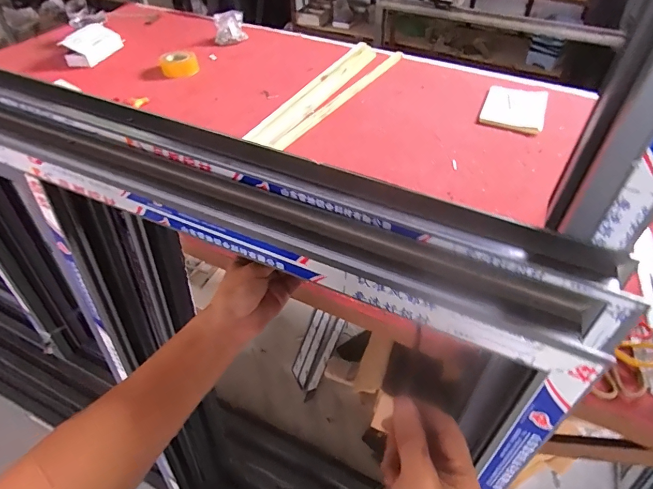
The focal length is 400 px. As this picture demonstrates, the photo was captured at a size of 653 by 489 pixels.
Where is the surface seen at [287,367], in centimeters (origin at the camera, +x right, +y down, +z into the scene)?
(-14.5, 46.9, 154.6)

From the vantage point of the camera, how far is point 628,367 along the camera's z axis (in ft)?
2.231

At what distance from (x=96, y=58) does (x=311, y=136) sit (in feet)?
3.404

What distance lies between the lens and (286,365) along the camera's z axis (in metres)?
1.552

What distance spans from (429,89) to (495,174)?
1.644 ft

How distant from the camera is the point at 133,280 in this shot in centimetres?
67.1

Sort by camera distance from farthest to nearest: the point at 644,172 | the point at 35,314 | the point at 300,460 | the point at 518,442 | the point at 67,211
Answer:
the point at 35,314, the point at 300,460, the point at 67,211, the point at 518,442, the point at 644,172

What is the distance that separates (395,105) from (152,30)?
119.9cm

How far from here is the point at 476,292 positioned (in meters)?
0.371

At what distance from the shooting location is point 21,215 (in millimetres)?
1165

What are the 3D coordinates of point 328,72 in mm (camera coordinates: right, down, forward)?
(10, -621, 1464)

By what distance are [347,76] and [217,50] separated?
23.40 inches

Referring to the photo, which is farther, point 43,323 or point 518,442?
point 43,323

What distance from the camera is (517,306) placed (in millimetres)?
355

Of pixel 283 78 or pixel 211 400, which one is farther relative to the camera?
pixel 283 78

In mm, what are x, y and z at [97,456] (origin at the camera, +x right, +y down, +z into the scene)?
(-185, 172, 336)

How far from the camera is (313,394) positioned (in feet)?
4.846

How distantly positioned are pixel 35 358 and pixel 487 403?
1869 mm

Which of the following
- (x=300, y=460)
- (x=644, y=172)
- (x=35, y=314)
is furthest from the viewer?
(x=35, y=314)

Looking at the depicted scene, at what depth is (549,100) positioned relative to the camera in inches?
50.45

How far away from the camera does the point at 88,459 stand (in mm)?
333

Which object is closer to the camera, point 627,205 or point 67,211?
point 627,205

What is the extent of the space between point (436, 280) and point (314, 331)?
128.8cm
